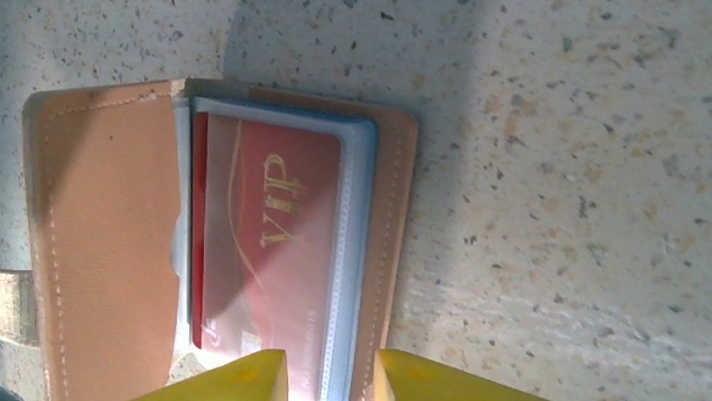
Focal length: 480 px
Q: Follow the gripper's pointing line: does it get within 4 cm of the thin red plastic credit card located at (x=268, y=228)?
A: Yes
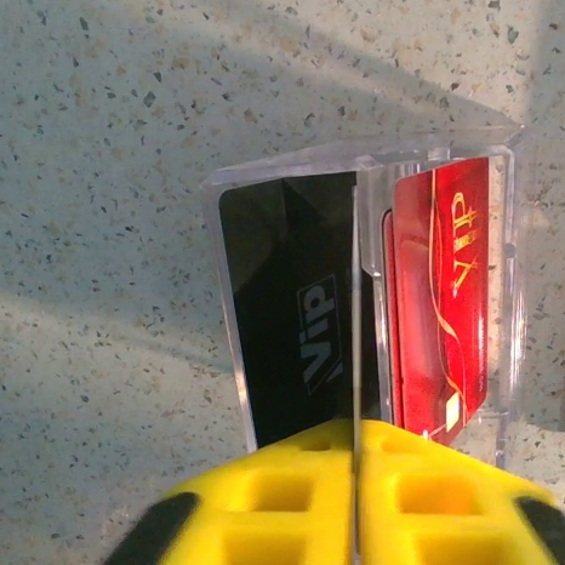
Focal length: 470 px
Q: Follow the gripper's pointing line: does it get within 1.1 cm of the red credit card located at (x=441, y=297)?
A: No
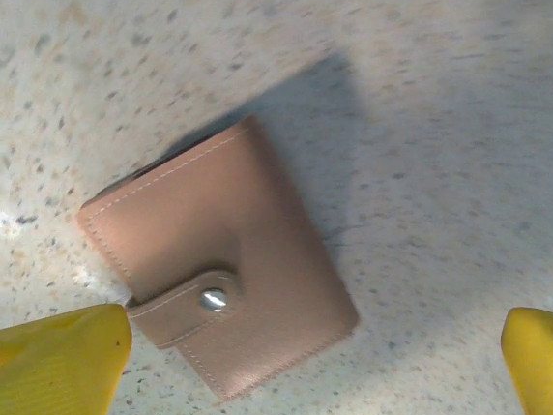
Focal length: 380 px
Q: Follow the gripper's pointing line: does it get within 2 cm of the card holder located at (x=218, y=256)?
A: No
